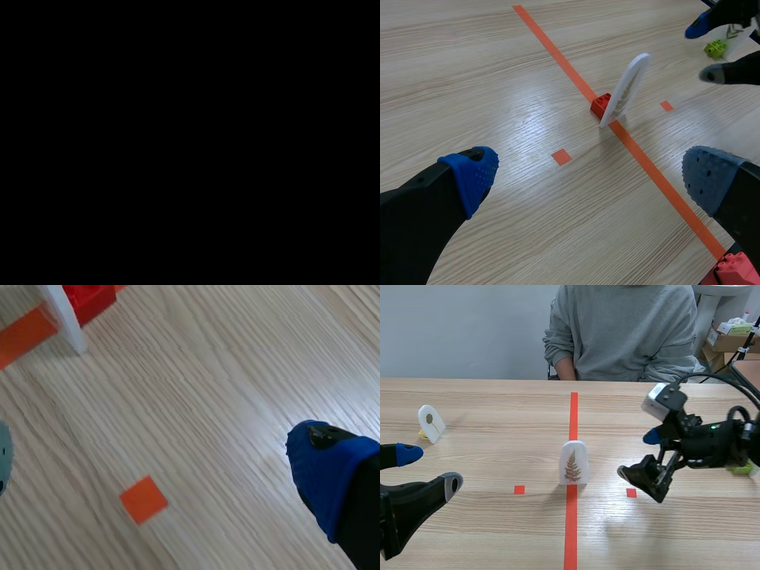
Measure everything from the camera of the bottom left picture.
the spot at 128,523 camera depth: 20.1 centimeters.
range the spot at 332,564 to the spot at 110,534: 11.9 centimeters.
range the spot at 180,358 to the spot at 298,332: 7.1 centimeters.
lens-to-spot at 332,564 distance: 20.0 centimeters.
